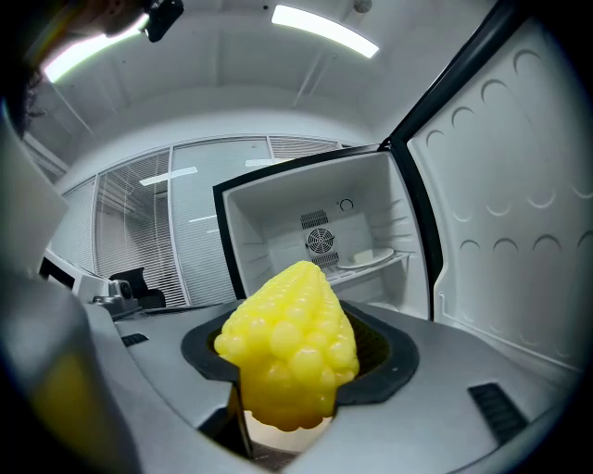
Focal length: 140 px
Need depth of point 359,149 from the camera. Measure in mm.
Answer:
254
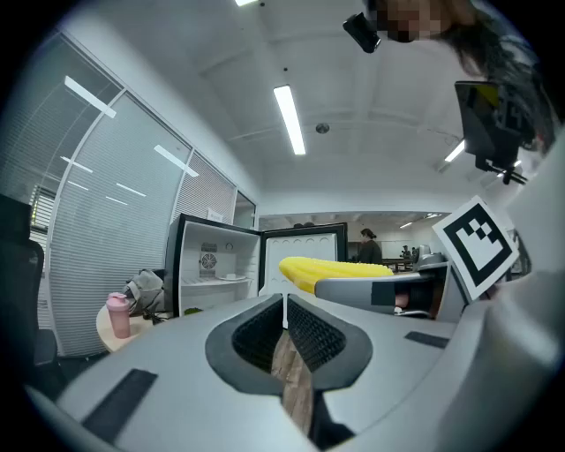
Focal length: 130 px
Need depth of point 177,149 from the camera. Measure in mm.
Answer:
1202
